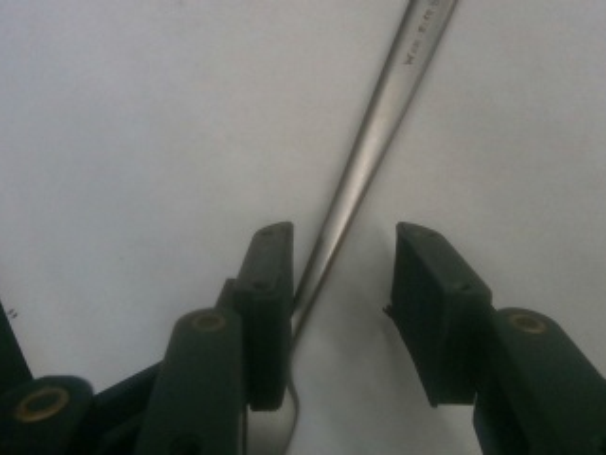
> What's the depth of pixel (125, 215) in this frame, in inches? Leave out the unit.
4.8
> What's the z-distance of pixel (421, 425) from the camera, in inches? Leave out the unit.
4.4
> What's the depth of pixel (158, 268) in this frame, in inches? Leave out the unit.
4.8
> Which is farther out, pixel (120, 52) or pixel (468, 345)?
pixel (120, 52)
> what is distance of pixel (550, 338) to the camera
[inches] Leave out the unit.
2.5
